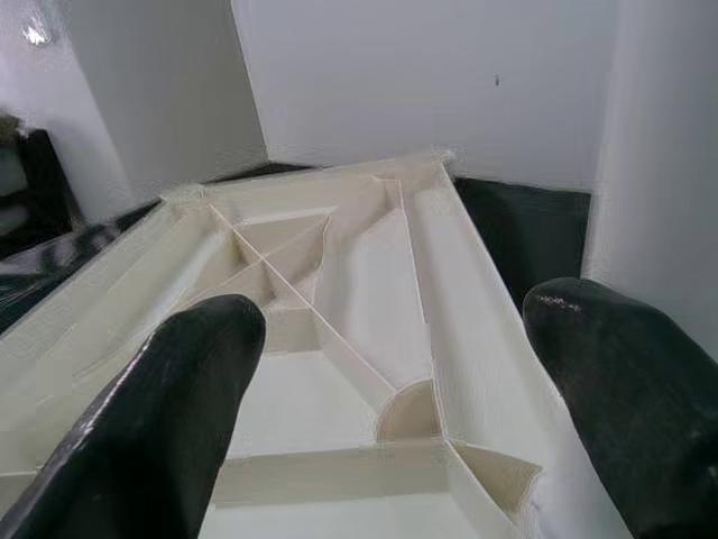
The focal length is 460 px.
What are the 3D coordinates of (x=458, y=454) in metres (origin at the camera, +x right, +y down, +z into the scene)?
(0.030, 0.057, 0.133)

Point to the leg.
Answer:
(661, 168)

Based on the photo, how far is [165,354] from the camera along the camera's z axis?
0.222ft

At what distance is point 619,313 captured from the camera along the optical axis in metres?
0.073

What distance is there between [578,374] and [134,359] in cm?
7.5

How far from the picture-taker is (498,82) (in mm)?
514

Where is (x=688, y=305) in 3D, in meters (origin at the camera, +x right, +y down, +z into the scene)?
(0.063, 0.008, 0.086)

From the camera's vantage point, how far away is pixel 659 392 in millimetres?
62

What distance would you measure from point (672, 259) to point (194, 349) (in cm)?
8.7

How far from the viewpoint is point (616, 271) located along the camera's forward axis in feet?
0.307

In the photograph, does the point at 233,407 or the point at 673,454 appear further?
the point at 233,407

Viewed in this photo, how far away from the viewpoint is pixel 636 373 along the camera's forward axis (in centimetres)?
6.6

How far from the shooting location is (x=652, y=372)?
0.064m

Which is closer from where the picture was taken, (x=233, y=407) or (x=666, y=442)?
(x=666, y=442)

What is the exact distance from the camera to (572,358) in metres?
0.082
